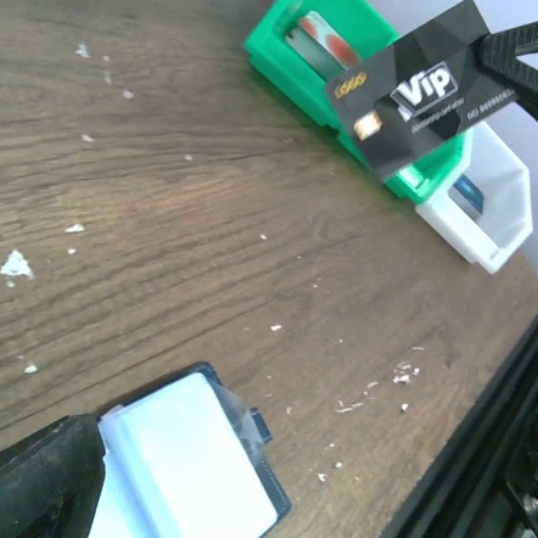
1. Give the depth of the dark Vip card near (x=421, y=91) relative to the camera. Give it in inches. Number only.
9.0
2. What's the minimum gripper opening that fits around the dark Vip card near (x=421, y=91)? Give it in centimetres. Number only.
6.9
